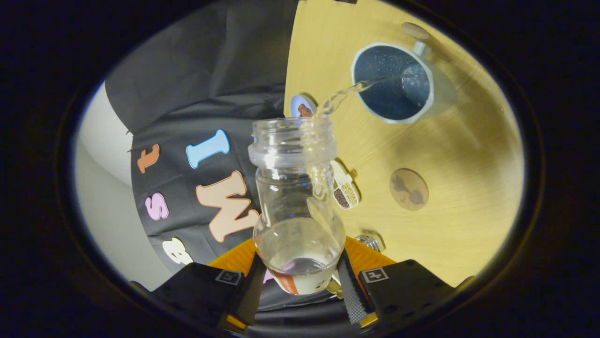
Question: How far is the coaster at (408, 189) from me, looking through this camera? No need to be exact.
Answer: That's 10 in.

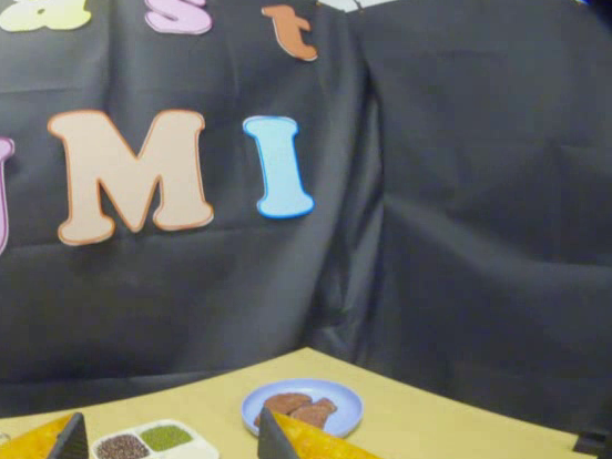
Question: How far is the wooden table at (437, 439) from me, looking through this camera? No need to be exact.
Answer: That's 19 in.

